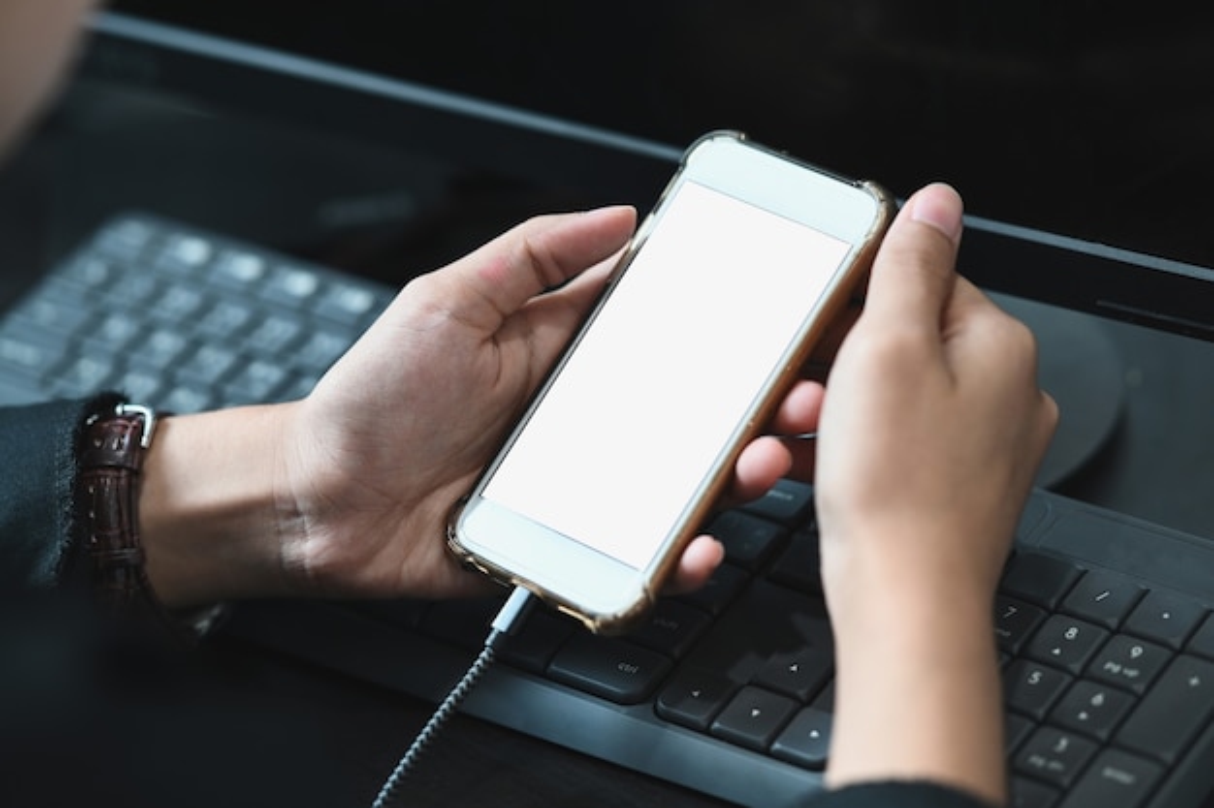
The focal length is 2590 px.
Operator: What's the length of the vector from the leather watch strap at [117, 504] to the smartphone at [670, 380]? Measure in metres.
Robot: 0.161 m
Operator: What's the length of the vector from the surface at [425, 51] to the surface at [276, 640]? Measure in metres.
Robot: 0.203 m
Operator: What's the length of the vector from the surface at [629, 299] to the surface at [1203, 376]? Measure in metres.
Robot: 0.204 m
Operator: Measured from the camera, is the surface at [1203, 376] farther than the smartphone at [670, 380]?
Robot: yes
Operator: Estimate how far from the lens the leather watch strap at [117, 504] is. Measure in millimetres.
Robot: 715 mm
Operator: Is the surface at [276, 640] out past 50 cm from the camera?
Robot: yes
